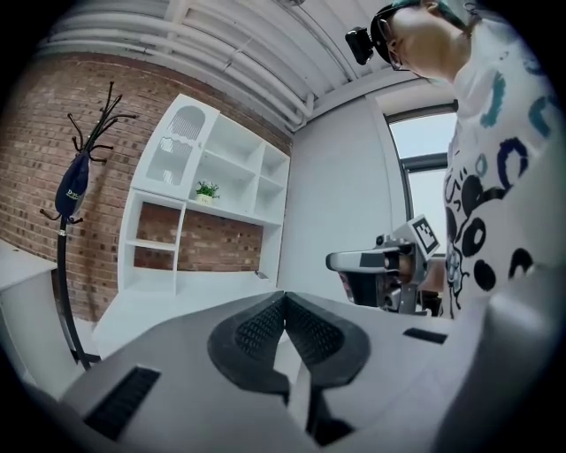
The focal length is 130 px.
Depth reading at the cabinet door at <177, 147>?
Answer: Around 54.9 centimeters.
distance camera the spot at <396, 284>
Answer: Roughly 15.4 centimeters from the viewpoint.
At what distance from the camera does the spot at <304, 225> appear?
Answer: Depth: 132.1 centimeters.
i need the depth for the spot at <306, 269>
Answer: I'd say 120.6 centimeters.
